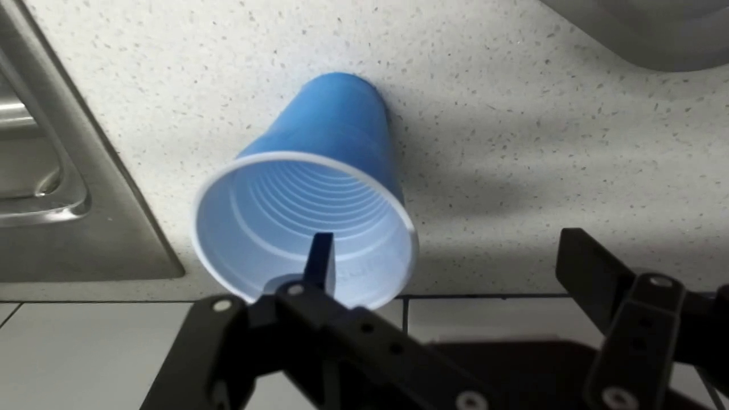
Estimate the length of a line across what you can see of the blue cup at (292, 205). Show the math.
Real size ≈ 8.6 cm
Endpoints: (192, 230), (397, 179)
Size in the image = √((397 − 192)² + (230 − 179)²) = 211 px
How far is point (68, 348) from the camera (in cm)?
38.7
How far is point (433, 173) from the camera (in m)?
0.28
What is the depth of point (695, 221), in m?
0.28
